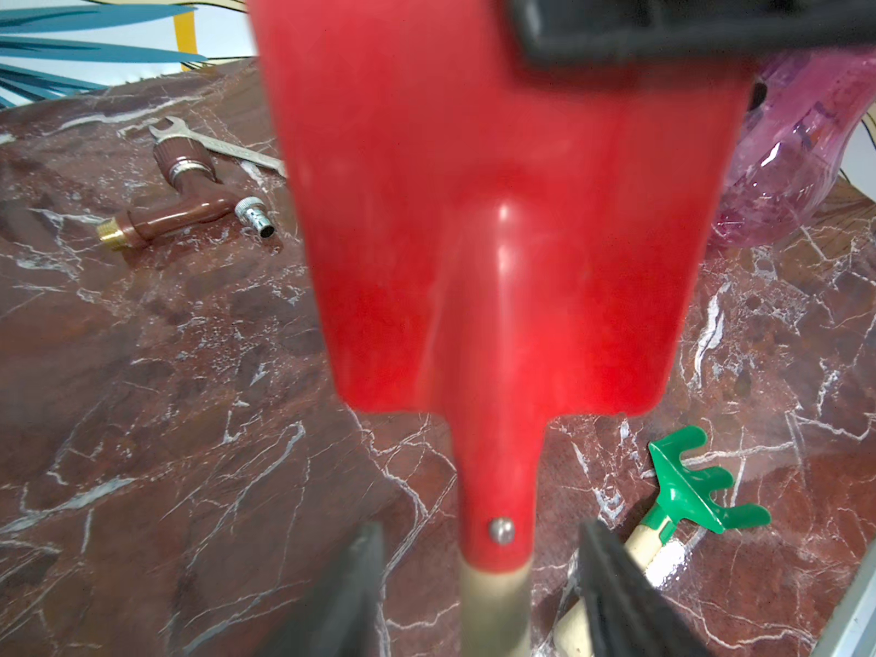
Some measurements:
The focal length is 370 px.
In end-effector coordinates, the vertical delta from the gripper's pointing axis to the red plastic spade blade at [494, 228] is 74 millimeters up.
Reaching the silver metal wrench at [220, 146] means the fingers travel 246 millimeters to the left, 74 millimeters up and 324 millimeters forward.
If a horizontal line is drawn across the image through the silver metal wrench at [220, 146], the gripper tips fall below it.
